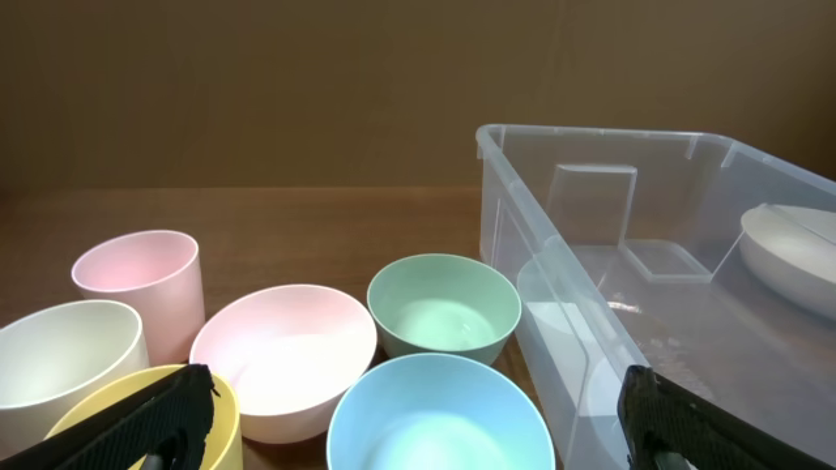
Q1. how much further forward from the jaw tips to the green bowl at column 446, row 307
[A] 0.079 metres
[B] 0.245 metres
[C] 0.139 metres
A1. B

Q2. Figure out the three-component gripper-frame offset to the blue bowl at column 434, row 413.
[A] right 0.010 metres, up 0.155 metres, forward 0.128 metres
[B] right 0.010 metres, down 0.155 metres, forward 0.128 metres
A2. B

Q3. left or right for the green bowl at column 446, row 307
[A] left
[B] right
A3. B

